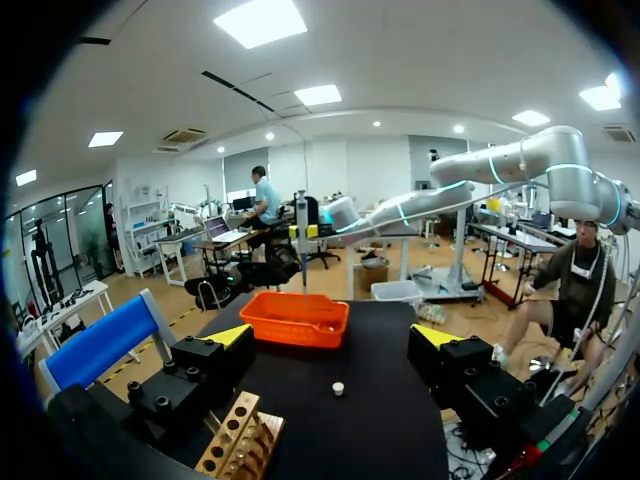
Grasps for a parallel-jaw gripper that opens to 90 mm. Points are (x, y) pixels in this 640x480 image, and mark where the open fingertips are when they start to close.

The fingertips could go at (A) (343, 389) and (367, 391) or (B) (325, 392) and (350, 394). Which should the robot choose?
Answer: B

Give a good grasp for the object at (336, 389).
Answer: [[328, 392], [348, 391]]

